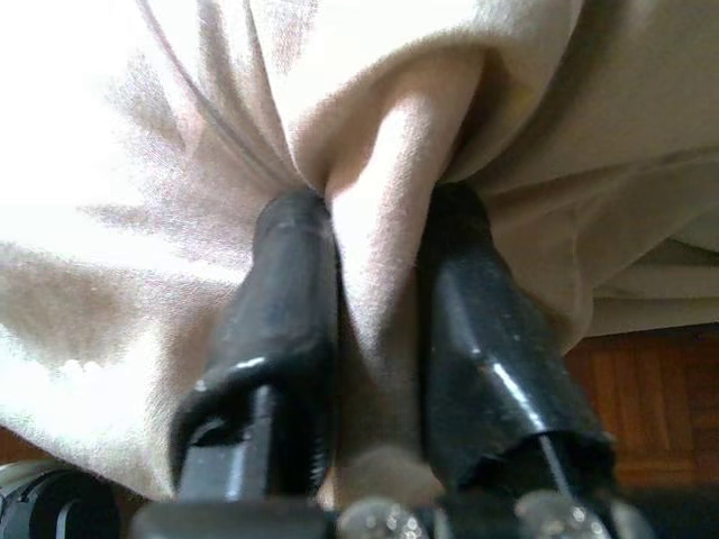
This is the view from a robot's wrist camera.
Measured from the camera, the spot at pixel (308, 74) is 6.2 cm away.
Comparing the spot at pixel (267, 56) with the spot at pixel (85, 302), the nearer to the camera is the spot at pixel (267, 56).
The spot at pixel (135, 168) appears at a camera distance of 9.1 cm.
